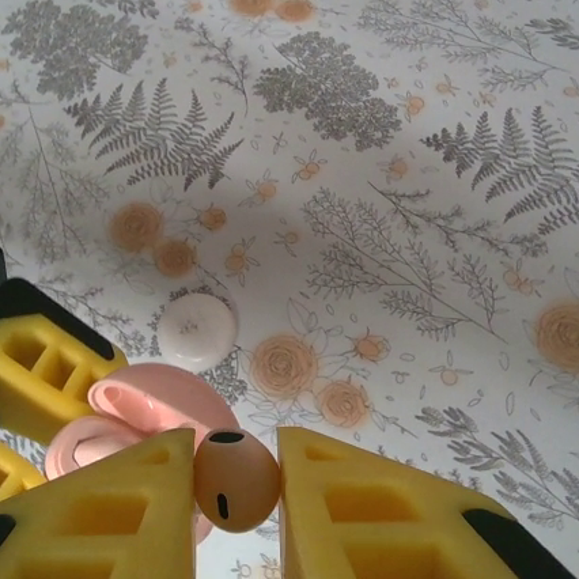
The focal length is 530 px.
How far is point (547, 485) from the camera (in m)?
0.282
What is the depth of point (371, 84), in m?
0.413
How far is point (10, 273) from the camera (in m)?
0.386
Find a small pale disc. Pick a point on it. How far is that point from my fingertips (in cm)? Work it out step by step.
Where the fingertips would meet: pixel (236, 454), depth ~ 9.3 cm
Small pale disc: pixel (196, 328), depth ~ 32.6 cm
Forward = object depth - fingertip depth = 32.6 - 9.3 = 23.3 cm
Right of the fingertips ~ -2.2 cm
Down from the fingertips ~ 1.1 cm
Total distance = sqrt(forward**2 + right**2 + down**2) = sqrt(23.3**2 + (-2.2)**2 + 1.1**2) = 23.4 cm
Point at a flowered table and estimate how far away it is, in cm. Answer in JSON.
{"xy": [443, 200], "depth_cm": 36.2}
